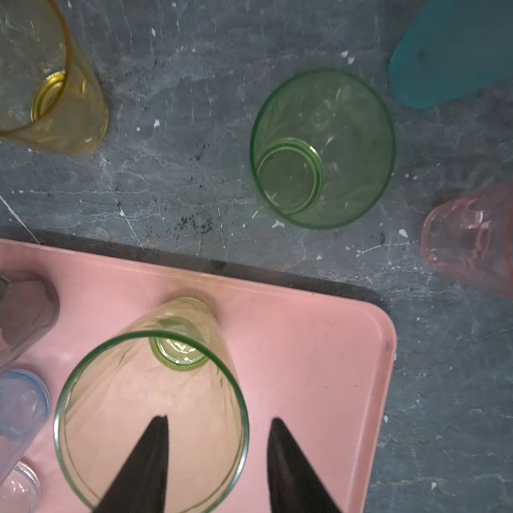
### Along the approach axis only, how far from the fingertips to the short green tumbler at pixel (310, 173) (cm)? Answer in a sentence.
The approach-axis offset between the TCP and the short green tumbler at pixel (310, 173) is 19.7 cm.

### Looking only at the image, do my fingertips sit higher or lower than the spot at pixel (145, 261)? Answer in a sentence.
In the image, the fingertips appear lower than the spot at pixel (145, 261).

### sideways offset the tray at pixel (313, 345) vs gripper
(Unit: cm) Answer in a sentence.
Taken left-right from the claw, the tray at pixel (313, 345) is located 8.9 cm to the right.

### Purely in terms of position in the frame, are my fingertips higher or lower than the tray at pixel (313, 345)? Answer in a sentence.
In the frame, the fingertips appear lower than the tray at pixel (313, 345).

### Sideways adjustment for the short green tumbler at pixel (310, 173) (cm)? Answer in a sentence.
In the left-right direction, the short green tumbler at pixel (310, 173) is displaced from the claw by 8.4 cm to the right.

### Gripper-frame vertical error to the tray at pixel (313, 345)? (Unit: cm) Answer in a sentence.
The TCP, moving up or down in gripper coordinates to center on the tray at pixel (313, 345), needs to go 9.5 cm down.

